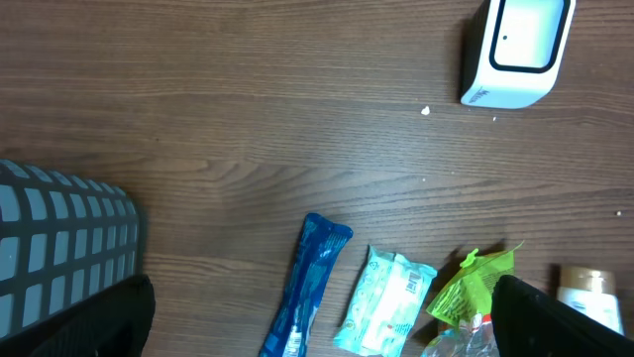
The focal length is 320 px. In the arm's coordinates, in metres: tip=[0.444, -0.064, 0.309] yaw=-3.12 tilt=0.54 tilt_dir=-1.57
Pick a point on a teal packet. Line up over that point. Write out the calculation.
Teal packet: at (394, 282)
Spot straight below the gripper: (314, 228)
Error right in the picture ≈ 0.094 m
Error up in the picture ≈ -0.060 m
Picture right, in the arm's axes = (cos(yaw), sin(yaw)) = (cos(-3.12), sin(-3.12)) = (-1.000, -0.022)
Picture up, in the arm's axes = (-sin(yaw), cos(yaw)) = (0.022, -1.000)
Move = error right * picture right + error up * picture up = 0.094 * (-1.000, -0.022) + (-0.060) * (0.022, -1.000) = (-0.095, 0.058) m
Target = tip + move = (0.444, -0.064) + (-0.095, 0.058) = (0.349, -0.006) m
Distance to move = sqrt((-0.095)^2 + 0.058^2) = 0.111 m
Already lined up (within 0.02 m)? 0.111 >= 0.02, so no
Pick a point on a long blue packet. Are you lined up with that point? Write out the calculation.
Long blue packet: at (327, 236)
Spot straight below the gripper: (314, 228)
Error right in the picture ≈ 0.015 m
Error up in the picture ≈ -0.008 m
Picture right, in the arm's axes = (cos(yaw), sin(yaw)) = (cos(-3.12), sin(-3.12)) = (-1.000, -0.022)
Picture up, in the arm's axes = (-sin(yaw), cos(yaw)) = (0.022, -1.000)
Move = error right * picture right + error up * picture up = 0.015 * (-1.000, -0.022) + (-0.008) * (0.022, -1.000) = (-0.015, 0.008) m
Target = tip + move = (0.444, -0.064) + (-0.015, 0.008) = (0.429, -0.056) m
Distance to move = sqrt((-0.015)^2 + 0.008^2) = 0.017 m
Lined up (within 0.02 m)? 0.017 < 0.02, so yes
